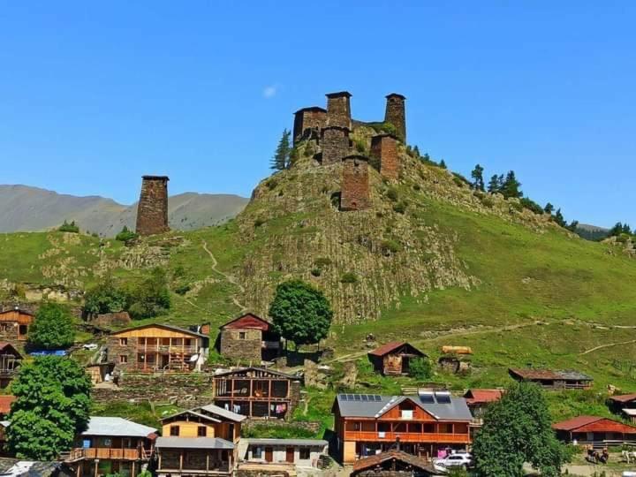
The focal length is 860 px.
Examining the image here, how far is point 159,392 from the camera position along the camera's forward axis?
252 feet

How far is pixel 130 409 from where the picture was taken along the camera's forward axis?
73000mm

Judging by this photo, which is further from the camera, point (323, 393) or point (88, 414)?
point (323, 393)

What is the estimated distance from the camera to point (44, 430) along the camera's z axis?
6147 centimetres

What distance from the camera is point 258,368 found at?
2972 inches

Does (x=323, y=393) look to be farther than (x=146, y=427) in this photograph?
Yes

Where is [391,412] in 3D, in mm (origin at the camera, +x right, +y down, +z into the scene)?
(5859, 13789, 68688)

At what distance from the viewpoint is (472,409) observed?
7362 cm

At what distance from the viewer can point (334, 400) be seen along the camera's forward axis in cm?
7594

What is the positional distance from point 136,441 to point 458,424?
82.0 ft

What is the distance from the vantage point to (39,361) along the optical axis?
65625 millimetres

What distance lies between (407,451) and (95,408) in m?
26.5

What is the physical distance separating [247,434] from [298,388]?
7406 millimetres

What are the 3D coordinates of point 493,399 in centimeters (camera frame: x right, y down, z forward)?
(1487, 1367, 7331)

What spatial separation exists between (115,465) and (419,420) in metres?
23.6

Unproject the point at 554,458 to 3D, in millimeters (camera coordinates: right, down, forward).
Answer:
(16892, 15755, 61812)

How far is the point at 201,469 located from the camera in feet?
209

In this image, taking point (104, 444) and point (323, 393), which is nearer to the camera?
point (104, 444)

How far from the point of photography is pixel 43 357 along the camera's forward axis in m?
66.4

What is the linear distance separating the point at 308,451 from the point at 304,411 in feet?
29.1

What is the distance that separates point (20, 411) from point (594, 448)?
146 feet
